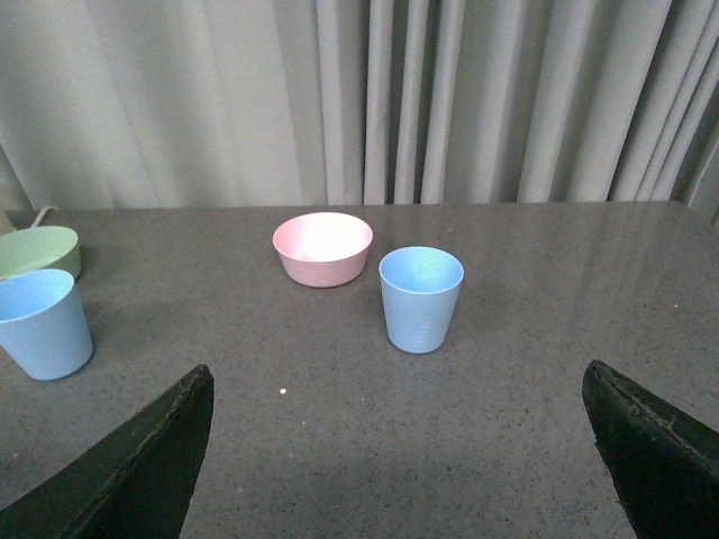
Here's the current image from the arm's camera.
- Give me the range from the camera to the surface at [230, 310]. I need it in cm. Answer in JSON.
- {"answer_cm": 49.2}
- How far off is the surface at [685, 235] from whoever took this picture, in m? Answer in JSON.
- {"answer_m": 0.624}
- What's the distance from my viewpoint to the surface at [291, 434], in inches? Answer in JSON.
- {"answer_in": 14.0}
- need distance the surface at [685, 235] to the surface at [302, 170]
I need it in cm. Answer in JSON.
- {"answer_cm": 55.9}
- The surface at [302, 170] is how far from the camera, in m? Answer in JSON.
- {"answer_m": 0.681}
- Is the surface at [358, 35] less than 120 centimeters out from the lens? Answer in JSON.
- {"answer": true}
